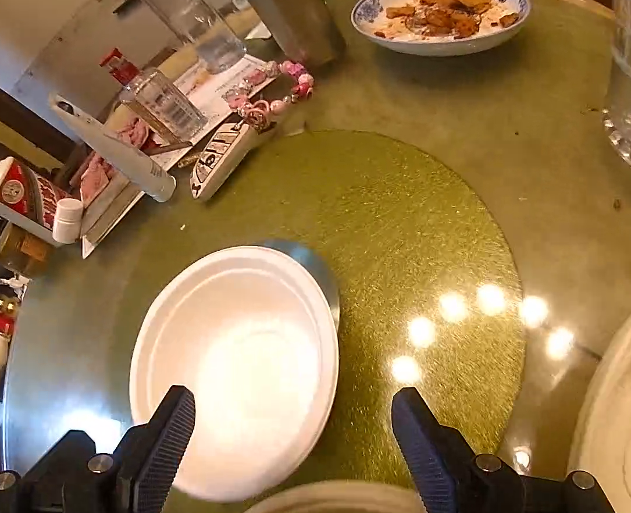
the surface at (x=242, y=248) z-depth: 0.194 meters
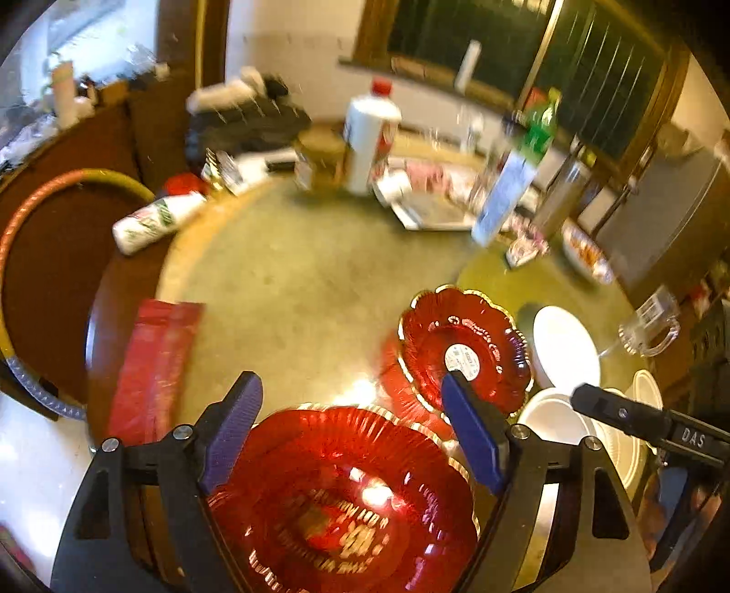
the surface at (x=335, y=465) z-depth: 0.195 meters
